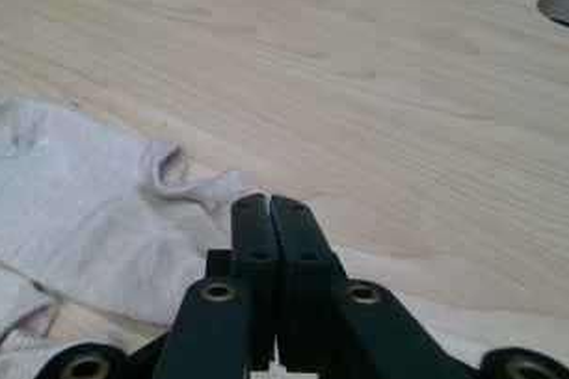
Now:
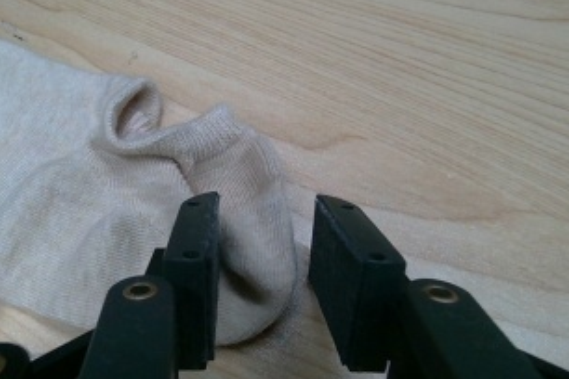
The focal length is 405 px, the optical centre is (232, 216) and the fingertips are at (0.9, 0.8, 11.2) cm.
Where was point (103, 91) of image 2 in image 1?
[143, 150]
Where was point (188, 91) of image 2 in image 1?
[206, 153]
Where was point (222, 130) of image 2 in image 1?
[235, 186]
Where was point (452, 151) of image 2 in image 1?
[396, 207]
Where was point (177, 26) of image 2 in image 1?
[197, 103]
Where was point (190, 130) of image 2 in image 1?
[214, 184]
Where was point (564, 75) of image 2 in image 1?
[478, 157]
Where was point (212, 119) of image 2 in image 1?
[229, 177]
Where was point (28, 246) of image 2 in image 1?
[93, 260]
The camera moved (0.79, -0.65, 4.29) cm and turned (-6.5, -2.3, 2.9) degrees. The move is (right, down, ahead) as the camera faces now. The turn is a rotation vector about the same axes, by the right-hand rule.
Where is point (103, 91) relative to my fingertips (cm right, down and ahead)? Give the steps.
Match in image 1: (143, 150)
Lens distortion: small
Without the rotation = (143, 150) rotated by (6.5, 2.3, -2.9) degrees = (153, 107)
Disparity in x = 153 - 103 = 50 px
Pixels from centre = 153 - 232 = -79 px
Depth = (focal length · move right - pixels from centre · move ahead) / disparity = (405 · 0.79 - (-79) · 4.29) / 50 = (319.95 - (-338.91)) / 50 = 658.86 / 50 = 13.2 cm
Right of the camera = (x - centre x) · depth / focal length = (103 - 232) · 13.2 / 405 = -4.2 cm
Down from the camera = (y - centre y) · depth / focal length = (91 - 216) · 13.2 / 405 = -4.1 cm
From the fingertips = (right, down, depth) - fingertips = (-4.2, -4.1, 13.2) - (0.9, 0.8, 11.2) = (-5.1, -4.9, 2.0) cm
Between the fingers? no
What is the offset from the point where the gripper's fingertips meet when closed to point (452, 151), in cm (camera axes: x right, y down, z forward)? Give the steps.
Match in image 1: (396, 207)
Lens distortion: small
Without the rotation = (396, 207) rotated by (6.5, 2.3, -2.9) degrees = (415, 151)
Disparity in x = 415 - 452 = -37 px
Pixels from centre = 415 - 232 = 183 px
Depth = (focal length · move right - pixels from centre · move ahead) / disparity = (405 · 0.79 - 183 · 4.29) / (-37) = (319.95 - 785.07) / (-37) = -465.12 / (-37) = 12.6 cm
Right of the camera = (x - centre x) · depth / focal length = (452 - 232) · 12.6 / 405 = 6.8 cm
Down from the camera = (y - centre y) · depth / focal length = (151 - 216) · 12.6 / 405 = -2.0 cm
From the fingertips = (right, down, depth) - fingertips = (6.8, -2.0, 12.6) - (0.9, 0.8, 11.2) = (5.9, -2.8, 1.4) cm
Between the fingers? no
